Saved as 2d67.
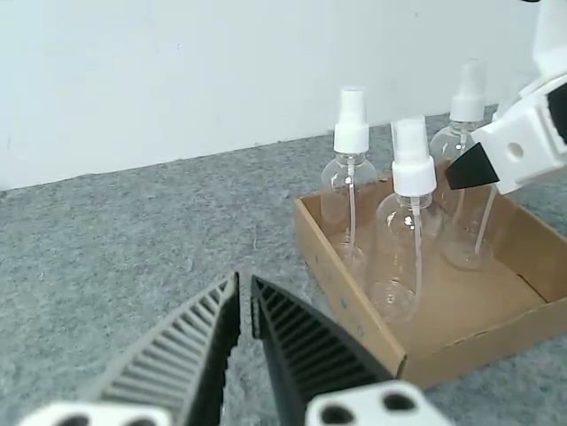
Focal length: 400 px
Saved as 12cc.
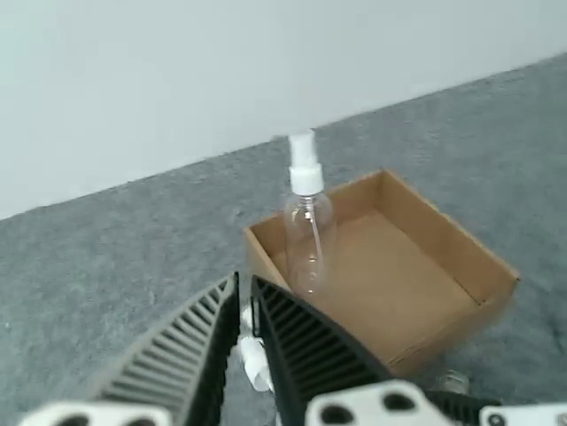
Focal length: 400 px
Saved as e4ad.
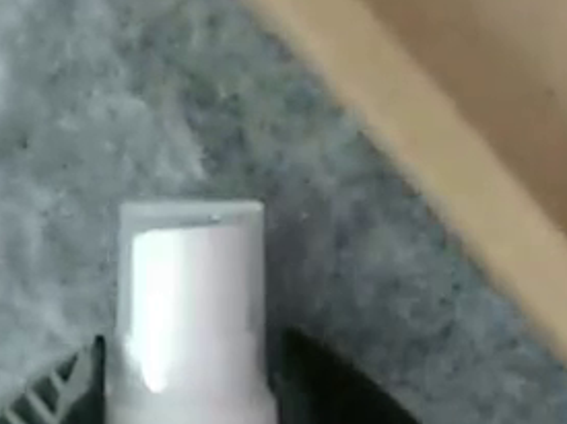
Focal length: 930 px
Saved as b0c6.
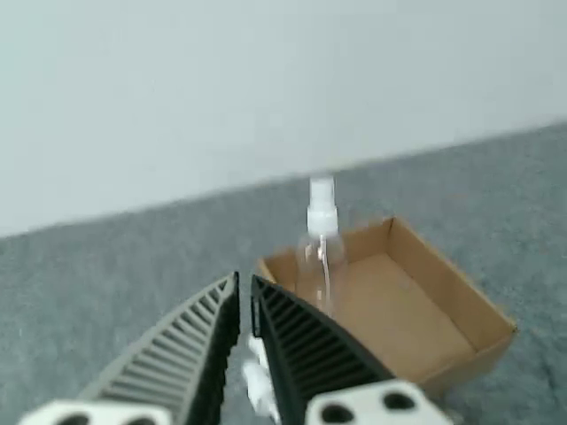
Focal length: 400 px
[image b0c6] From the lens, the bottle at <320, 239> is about 33.4 centimeters away.
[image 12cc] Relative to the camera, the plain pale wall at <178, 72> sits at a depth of 41.1 centimeters.
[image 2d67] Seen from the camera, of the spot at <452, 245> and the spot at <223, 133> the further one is the spot at <223, 133>.
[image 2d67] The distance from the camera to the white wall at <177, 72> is 41.6 centimeters.
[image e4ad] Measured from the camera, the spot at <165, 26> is 12.3 centimeters away.
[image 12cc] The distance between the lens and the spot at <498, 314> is 29.3 centimeters.
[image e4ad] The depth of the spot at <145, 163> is 12.6 centimeters.
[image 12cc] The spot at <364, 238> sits 36.0 centimeters from the camera.
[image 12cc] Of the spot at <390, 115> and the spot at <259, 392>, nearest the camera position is the spot at <259, 392>.
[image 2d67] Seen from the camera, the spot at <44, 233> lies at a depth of 35.8 centimeters.
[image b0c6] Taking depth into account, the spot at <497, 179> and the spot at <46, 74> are 62.5 centimeters apart.
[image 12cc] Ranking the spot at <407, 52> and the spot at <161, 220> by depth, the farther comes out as the spot at <407, 52>.
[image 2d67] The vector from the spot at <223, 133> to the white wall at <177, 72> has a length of 8.3 centimeters.
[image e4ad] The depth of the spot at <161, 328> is 11.6 centimeters.
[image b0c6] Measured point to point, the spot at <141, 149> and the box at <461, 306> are 45.9 centimeters apart.
